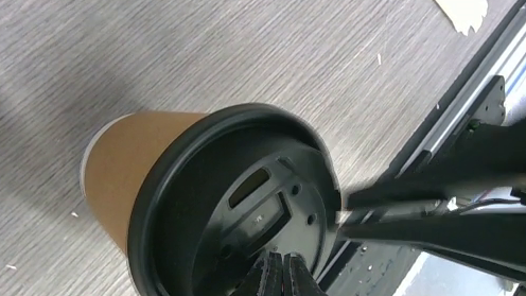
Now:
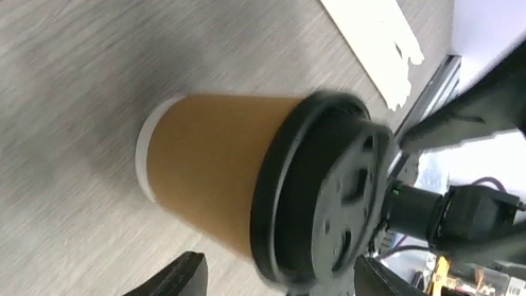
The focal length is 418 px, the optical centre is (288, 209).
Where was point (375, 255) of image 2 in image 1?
[453, 208]
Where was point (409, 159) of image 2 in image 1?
[491, 95]
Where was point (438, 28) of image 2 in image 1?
out of view
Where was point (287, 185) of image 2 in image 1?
moved
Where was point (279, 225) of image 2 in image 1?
moved
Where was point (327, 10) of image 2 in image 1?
out of view
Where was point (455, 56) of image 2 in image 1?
out of view
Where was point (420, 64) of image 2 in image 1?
out of view
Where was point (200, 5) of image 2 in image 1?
out of view
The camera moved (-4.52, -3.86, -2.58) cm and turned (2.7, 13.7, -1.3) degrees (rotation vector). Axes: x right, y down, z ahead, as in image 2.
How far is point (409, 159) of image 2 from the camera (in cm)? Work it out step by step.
In image 1: (491, 95)
Lens distortion: small
Without the rotation = (491, 95) rotated by (-2.7, -13.7, 1.3) degrees = (379, 127)
Disparity in y = 127 − 159 = -32 px
Pixels from centre = 127 − 209 = -82 px
Depth = (focal length × move down − pixels from centre × move ahead) / disparity = (418 × (-3.86) − (-82) × (-2.58)) / (-32) = (-1613.48 − 211.56) / (-32) = -1825.04 / (-32) = 57.0 cm
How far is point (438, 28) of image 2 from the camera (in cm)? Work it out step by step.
In image 1: out of view, so can't triangulate
Depth by eye ≈ 54.7 cm
